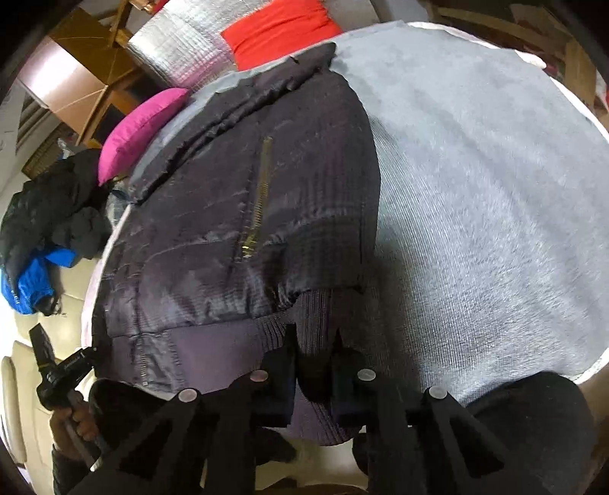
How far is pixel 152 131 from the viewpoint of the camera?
0.509m

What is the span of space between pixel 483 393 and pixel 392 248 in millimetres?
98

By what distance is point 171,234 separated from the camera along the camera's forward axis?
21.1 cm

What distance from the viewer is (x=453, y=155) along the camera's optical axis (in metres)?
0.129

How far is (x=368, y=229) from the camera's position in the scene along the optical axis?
115mm

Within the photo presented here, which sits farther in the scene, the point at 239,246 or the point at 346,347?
the point at 239,246

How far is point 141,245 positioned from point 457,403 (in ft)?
1.156

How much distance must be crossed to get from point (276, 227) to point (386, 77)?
0.819 ft

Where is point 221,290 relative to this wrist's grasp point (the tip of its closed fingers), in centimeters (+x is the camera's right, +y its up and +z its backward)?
(-5.3, 2.4, -0.5)

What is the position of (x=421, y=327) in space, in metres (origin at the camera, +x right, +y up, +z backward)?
(0.059, -0.030, -0.109)

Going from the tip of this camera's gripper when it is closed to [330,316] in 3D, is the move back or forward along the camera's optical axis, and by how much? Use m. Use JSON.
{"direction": "back", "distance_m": 0.031}

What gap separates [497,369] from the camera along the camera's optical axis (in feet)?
0.265

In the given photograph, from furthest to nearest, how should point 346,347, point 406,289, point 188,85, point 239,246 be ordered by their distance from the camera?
1. point 188,85
2. point 239,246
3. point 406,289
4. point 346,347

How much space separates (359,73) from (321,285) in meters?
0.304

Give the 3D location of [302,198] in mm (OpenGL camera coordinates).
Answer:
(-3, 41, -132)

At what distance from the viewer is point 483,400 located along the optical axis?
78mm

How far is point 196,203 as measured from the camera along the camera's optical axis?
21.6 cm

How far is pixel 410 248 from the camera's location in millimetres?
129

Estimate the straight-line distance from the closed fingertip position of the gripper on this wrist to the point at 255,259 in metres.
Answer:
0.052

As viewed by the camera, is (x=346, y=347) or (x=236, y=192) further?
(x=236, y=192)

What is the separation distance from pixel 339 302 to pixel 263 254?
0.052 metres

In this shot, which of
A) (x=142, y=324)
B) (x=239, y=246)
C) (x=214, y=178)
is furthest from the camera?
(x=214, y=178)

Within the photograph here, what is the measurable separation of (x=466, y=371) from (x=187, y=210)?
0.881 ft

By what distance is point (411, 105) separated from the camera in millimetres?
166

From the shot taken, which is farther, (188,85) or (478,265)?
(188,85)

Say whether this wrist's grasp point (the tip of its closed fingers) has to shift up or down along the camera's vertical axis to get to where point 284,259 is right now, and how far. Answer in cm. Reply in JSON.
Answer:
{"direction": "up", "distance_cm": 4.1}

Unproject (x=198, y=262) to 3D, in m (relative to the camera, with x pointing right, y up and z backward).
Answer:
(-0.081, 0.005, -0.161)
